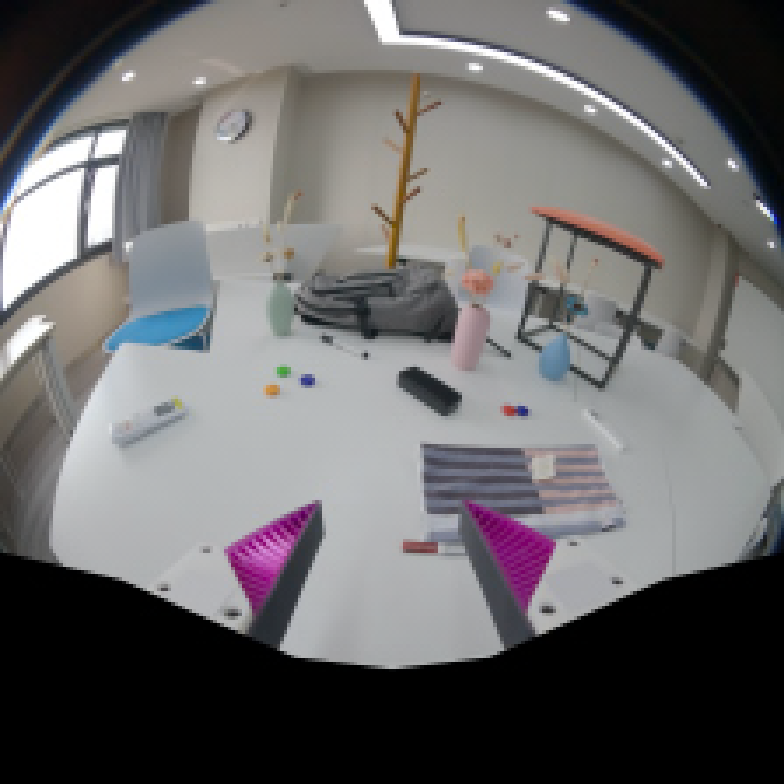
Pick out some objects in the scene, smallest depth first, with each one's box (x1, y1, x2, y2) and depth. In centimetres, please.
white remote control: [108, 399, 186, 444]; 37.2 cm
striped cloth: [420, 444, 626, 539]; 40.0 cm
white marker: [584, 410, 626, 452]; 59.9 cm
pink vase: [452, 304, 490, 371]; 67.3 cm
green vase: [266, 280, 294, 336]; 69.9 cm
blue vase: [539, 332, 570, 382]; 71.9 cm
gray backpack: [294, 266, 458, 343]; 78.6 cm
blue white chair: [102, 220, 214, 354]; 94.6 cm
blue white chair: [455, 245, 532, 315]; 168.5 cm
blue white chair: [574, 290, 620, 332]; 208.3 cm

